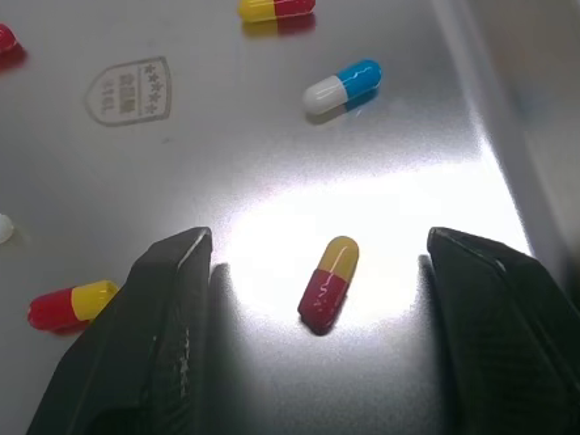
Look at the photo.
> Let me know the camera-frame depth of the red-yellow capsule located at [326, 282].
around 103 mm
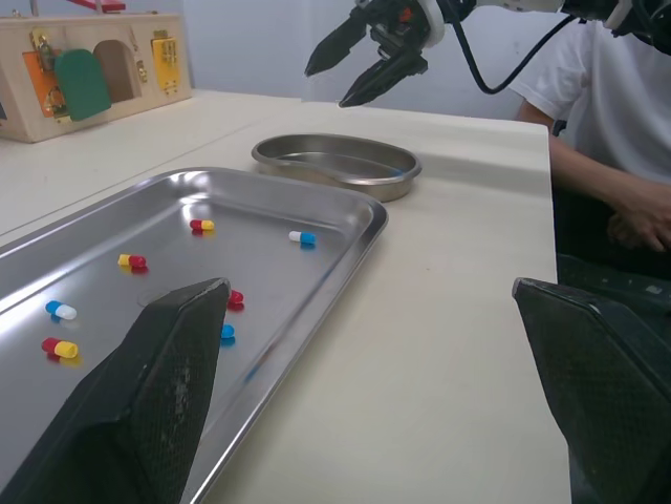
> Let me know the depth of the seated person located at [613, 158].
around 809 mm
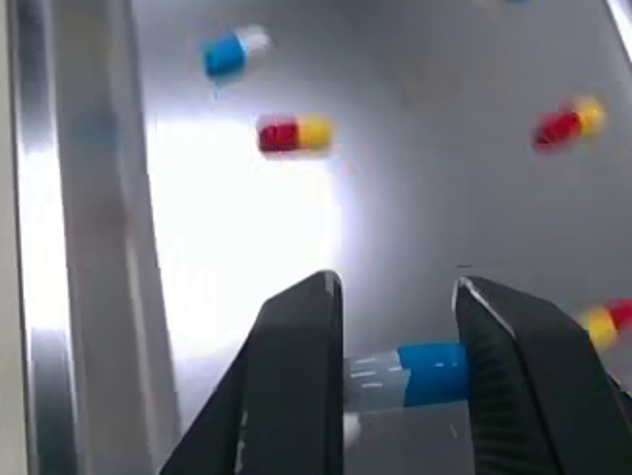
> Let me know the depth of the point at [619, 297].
around 204 mm
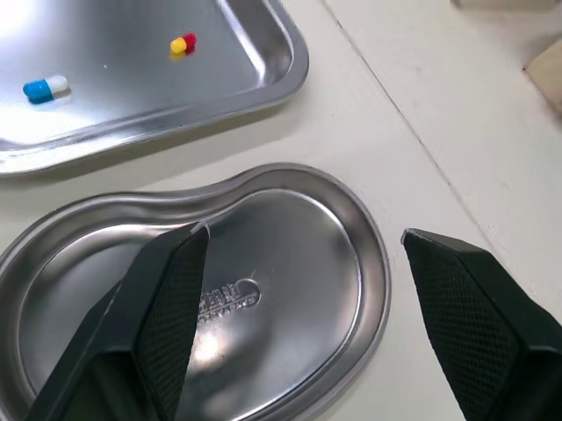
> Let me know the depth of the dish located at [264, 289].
around 172 mm
